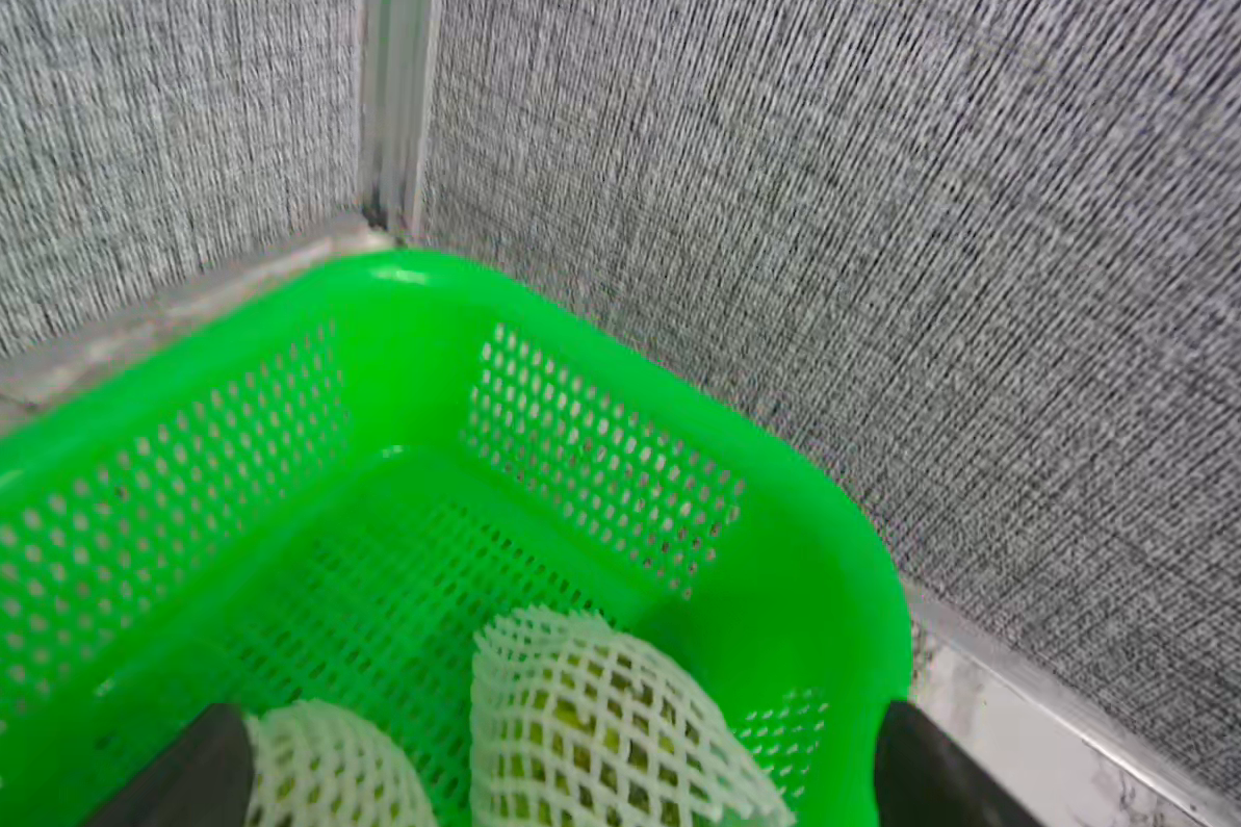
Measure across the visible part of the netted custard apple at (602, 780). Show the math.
Physical size ≈ 8.7 cm
Edges: (471, 780), (771, 780)
Apparent size = 771 - 471 = 300 px
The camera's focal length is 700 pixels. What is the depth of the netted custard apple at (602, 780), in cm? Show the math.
Depth = focal length × physical size / apparent size = 700 × 8.7 / 300 = 20.3 cm
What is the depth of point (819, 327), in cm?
40.3
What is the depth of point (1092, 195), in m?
0.306
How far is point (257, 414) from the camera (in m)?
0.277
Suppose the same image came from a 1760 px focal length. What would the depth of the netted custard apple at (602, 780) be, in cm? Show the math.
Depth = focal length × physical size / apparent size = 1760 × 8.7 / 300 = 51.0 cm
